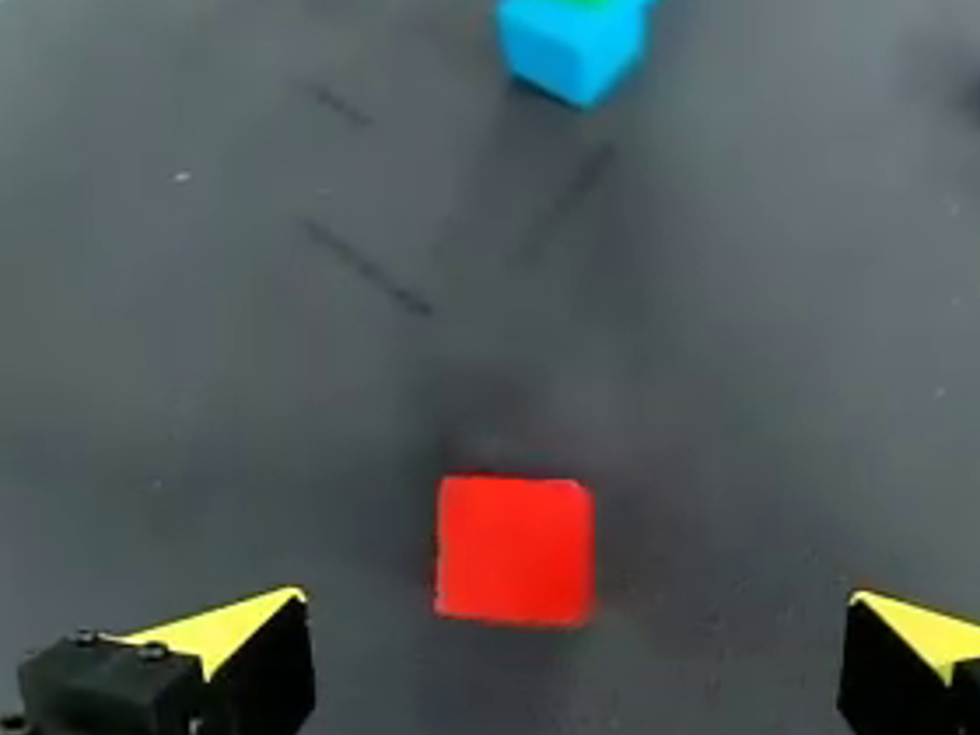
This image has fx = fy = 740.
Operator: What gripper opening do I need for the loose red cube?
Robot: 0.032 metres
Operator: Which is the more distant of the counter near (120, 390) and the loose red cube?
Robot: The counter
